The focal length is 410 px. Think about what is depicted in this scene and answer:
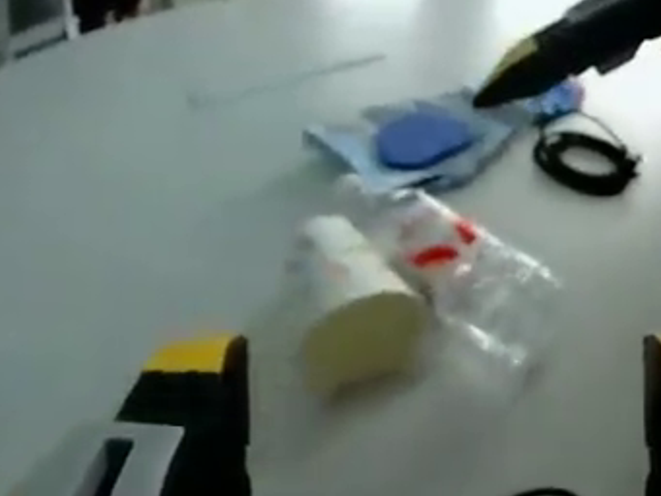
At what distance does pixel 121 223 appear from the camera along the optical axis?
0.330 metres

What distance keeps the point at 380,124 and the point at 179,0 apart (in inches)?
114.95

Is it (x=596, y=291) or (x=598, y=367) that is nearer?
(x=598, y=367)

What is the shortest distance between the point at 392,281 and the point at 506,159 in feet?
0.798

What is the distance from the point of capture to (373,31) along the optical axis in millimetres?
652

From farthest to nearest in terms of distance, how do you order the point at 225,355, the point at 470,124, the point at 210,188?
the point at 470,124
the point at 210,188
the point at 225,355

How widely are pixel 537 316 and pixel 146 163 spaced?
375 mm

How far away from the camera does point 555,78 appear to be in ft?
0.564

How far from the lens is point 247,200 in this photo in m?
0.344

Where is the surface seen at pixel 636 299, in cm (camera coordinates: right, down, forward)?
(21.6, 4.8, 23.9)

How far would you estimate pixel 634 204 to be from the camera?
30.8 centimetres

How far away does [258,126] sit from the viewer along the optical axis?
42.9 centimetres

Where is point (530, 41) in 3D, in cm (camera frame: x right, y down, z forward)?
(9.9, -10.5, 17.3)

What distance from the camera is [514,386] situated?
21.4 centimetres

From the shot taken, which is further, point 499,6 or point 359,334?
point 499,6

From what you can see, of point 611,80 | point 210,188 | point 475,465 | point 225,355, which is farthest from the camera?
point 611,80

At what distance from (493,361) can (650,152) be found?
35.3 cm

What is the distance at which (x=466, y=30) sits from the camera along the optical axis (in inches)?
26.20

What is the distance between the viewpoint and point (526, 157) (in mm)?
368

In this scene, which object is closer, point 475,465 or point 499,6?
point 475,465

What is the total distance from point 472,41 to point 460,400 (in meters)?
0.625

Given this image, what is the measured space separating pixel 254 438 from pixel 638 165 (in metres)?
0.440

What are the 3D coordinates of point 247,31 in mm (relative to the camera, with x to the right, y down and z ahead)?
(-172, -377, 671)
